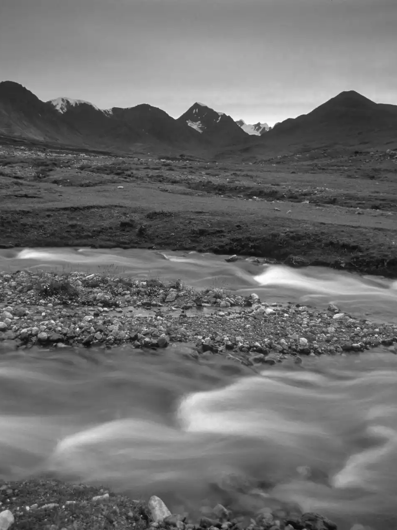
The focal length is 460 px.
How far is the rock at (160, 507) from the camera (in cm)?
622.7
